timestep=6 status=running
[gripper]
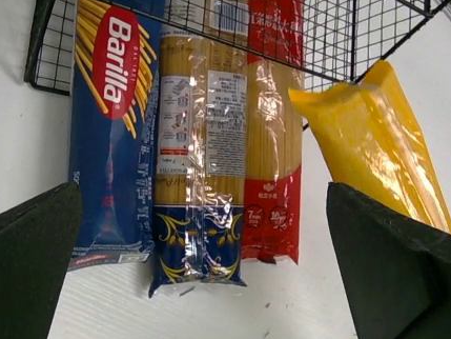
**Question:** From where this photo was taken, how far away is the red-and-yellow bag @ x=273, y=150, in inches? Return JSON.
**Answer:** {"answer_in": 14.6}

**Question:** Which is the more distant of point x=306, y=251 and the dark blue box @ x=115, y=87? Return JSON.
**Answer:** {"answer": "point x=306, y=251"}

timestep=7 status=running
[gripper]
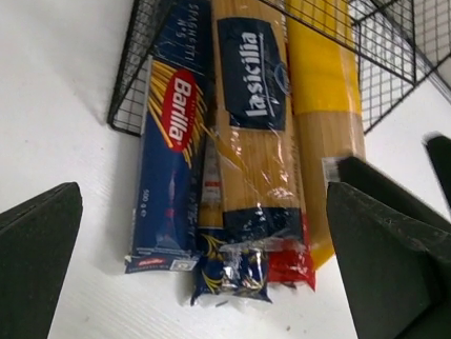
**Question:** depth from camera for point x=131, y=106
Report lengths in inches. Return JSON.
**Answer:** {"answer_in": 15.8}

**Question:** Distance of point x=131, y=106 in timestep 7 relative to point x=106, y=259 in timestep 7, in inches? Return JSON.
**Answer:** {"answer_in": 5.8}

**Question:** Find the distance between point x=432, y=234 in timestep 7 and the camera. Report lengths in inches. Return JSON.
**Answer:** {"answer_in": 3.8}

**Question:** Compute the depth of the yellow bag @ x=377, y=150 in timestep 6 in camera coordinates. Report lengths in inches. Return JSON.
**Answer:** {"answer_in": 10.7}

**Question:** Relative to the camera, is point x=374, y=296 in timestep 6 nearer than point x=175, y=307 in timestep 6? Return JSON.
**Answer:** {"answer": true}

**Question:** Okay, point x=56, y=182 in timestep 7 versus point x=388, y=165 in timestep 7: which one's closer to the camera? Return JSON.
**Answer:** {"answer": "point x=56, y=182 in timestep 7"}

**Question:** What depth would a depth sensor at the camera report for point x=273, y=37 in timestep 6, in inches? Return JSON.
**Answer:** {"answer_in": 14.5}

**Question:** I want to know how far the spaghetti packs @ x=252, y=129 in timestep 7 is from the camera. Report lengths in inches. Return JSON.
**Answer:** {"answer_in": 13.2}

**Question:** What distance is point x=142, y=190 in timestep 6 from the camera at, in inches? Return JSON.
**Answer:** {"answer_in": 12.3}

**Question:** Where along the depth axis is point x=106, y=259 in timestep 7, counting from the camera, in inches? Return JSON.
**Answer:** {"answer_in": 14.4}

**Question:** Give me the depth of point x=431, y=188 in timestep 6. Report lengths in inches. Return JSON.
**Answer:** {"answer_in": 10.9}

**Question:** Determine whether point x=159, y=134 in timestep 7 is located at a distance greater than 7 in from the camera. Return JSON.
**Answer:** {"answer": true}

